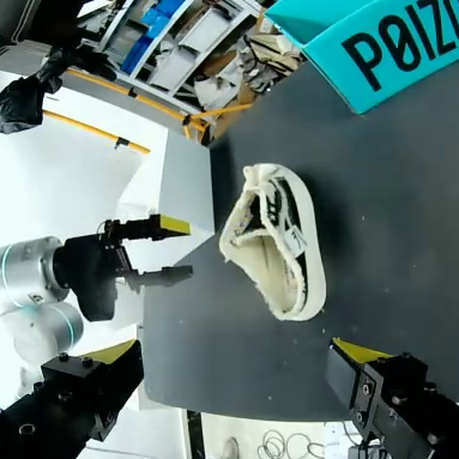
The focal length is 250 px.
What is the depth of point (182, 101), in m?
2.175
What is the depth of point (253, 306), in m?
0.417
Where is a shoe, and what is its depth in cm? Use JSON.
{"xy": [289, 235], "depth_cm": 31.0}
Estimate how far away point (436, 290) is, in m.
0.209
